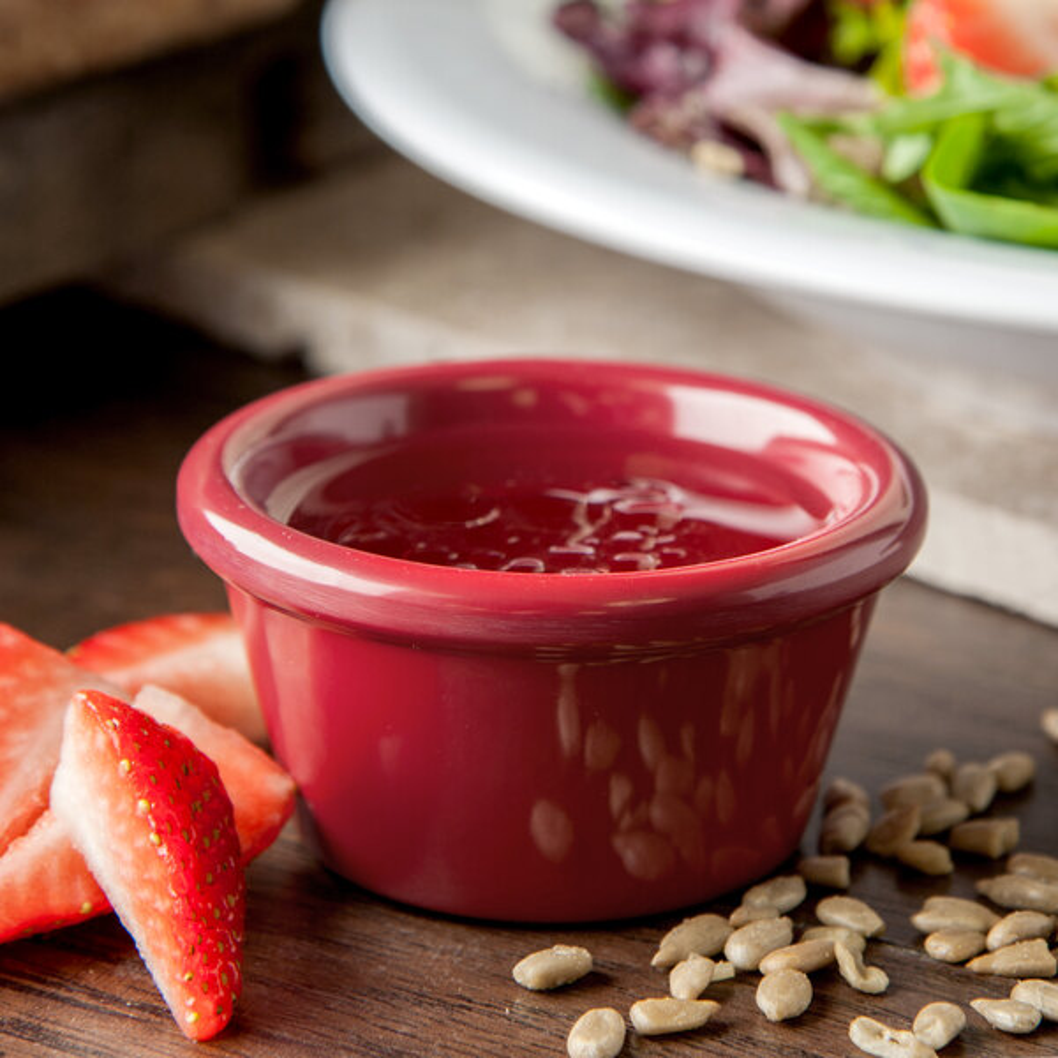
**Question:** Judging by the image, how wide do you think the ceramic ramekin near (554, 662) is? (Unit: m) Tell me briefly.
**Answer:** Approximately 0.058 meters.

**Question:** Longest side of the sliced strawberry near (157, 850) — how long? (Unit: m) Tell me briefly.
**Answer:** I'd say 0.032 meters.

**Question:** Can you tell how far the sliced strawberry near (157, 850) is from the camera? (Unit: m) Tell me briefly.
**Answer:** That's 0.241 meters.

**Question:** Estimate how far from the lens the sunflower seed near (670, 1014) is. (Unit: m) Tell me briefly.
**Answer:** The depth is 0.243 meters.

**Question:** From where this photo was taken, how far away is the ceramic ramekin near (554, 662)? (Unit: m) Tell me briefly.
**Answer:** That's 0.244 meters.

